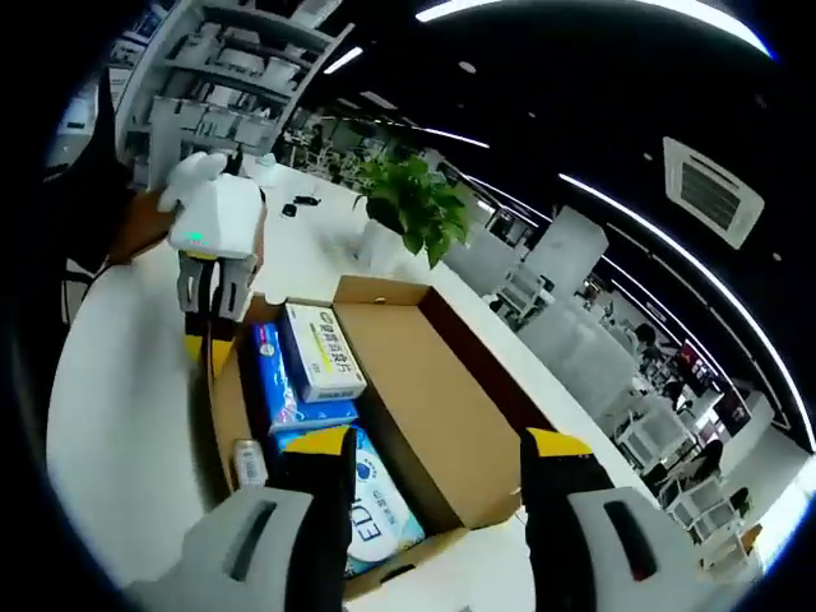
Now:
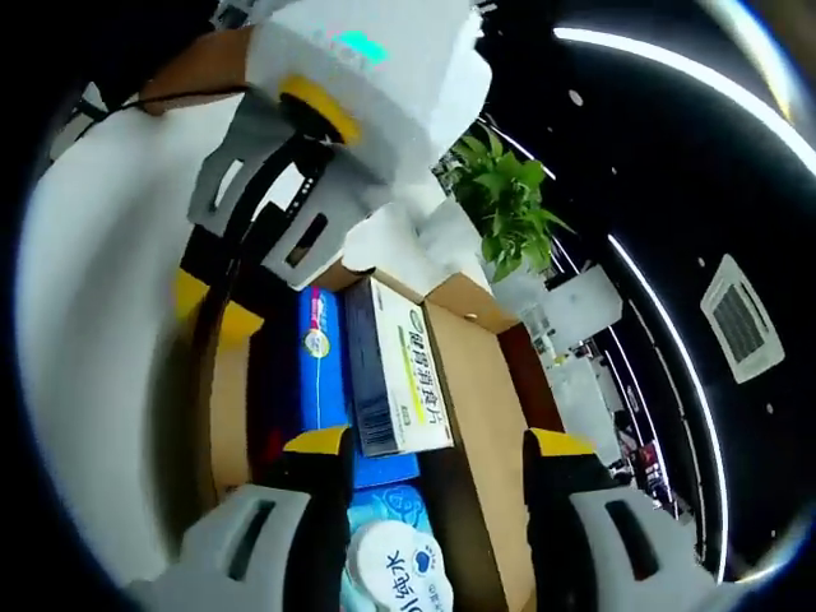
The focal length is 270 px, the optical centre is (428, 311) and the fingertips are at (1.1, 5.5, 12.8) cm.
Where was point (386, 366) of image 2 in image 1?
[301, 348]
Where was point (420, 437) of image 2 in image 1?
[329, 379]
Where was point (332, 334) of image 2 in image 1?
[274, 341]
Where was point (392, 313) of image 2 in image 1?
[303, 318]
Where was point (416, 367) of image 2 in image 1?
[326, 343]
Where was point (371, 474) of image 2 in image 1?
[313, 415]
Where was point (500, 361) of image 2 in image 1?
[423, 324]
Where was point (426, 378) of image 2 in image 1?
[336, 347]
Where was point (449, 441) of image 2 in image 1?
[361, 382]
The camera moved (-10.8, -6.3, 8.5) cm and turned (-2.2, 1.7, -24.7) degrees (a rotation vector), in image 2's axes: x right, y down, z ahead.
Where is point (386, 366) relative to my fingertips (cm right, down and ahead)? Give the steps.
Same point in image 1: (301, 348)
Lens distortion: too large to triangulate
Depth ≈ 15.4 cm
Right of the camera = (x - centre x) × depth / focal length = (386 - 428) × 15.4 / 270 = -2.4 cm
Down from the camera = (y - centre y) × depth / focal length = (366 - 311) × 15.4 / 270 = 3.1 cm
Offset = (right, down, depth) - fingertips = (-2.4, 3.1, 15.4) - (1.1, 5.5, 12.8) = (-3.5, -2.4, 2.6) cm
Would closing now pinch that exact spot? no
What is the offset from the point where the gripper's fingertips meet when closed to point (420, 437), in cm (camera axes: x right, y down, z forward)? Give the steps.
Same point in image 1: (329, 379)
Lens distortion: too large to triangulate
Depth ≈ 14.4 cm
Right of the camera ≈ -0.5 cm
Down from the camera ≈ 7.4 cm
Offset = (right, down, depth) - fingertips = (-0.5, 7.4, 14.4) - (1.1, 5.5, 12.8) = (-1.6, 1.9, 1.6) cm
Would closing now pinch that exact spot? no
